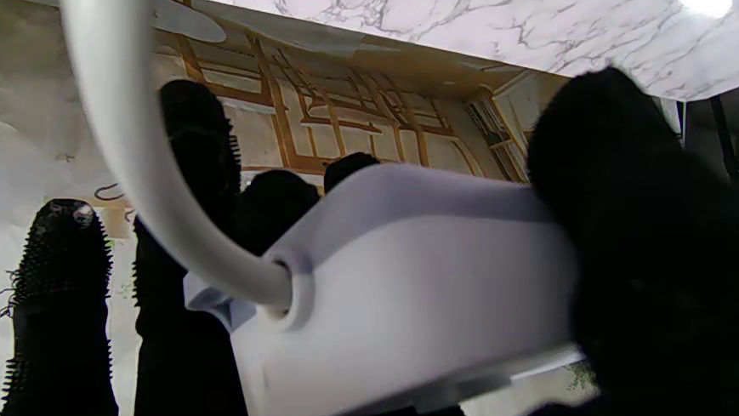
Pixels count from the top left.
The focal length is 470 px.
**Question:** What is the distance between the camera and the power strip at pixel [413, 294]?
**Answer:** Close to 7.0 centimeters.

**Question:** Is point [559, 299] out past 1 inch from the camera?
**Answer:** yes

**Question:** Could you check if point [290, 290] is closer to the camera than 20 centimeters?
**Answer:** yes

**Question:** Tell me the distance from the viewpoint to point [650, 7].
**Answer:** I'd say 51.9 centimeters.

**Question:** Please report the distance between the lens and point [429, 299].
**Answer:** 7.0 centimeters, roughly.

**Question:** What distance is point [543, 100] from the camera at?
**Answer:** The camera is 121.8 centimeters from point [543, 100].

